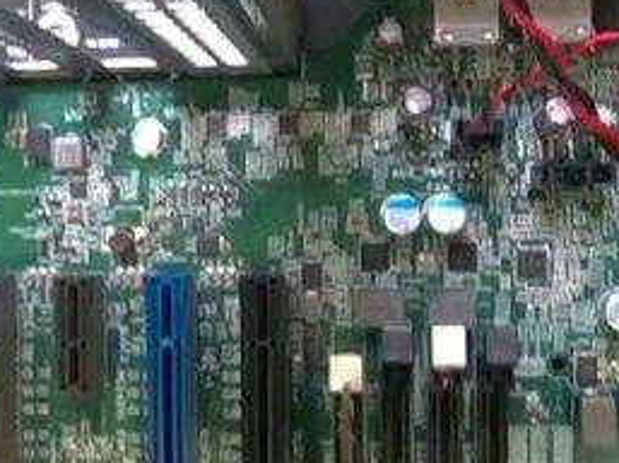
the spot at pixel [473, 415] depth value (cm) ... 20.8
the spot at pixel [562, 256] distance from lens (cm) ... 20.7
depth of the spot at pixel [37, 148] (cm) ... 21.1
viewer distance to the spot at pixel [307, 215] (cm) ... 21.1
